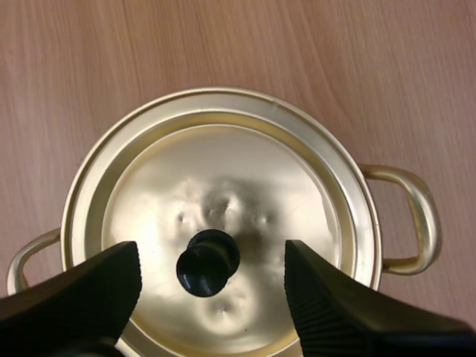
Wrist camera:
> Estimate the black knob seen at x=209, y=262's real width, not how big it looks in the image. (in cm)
2.4 centimetres.
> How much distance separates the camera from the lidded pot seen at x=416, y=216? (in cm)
12.3 centimetres.
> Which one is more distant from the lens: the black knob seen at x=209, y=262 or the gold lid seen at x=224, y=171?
The gold lid.
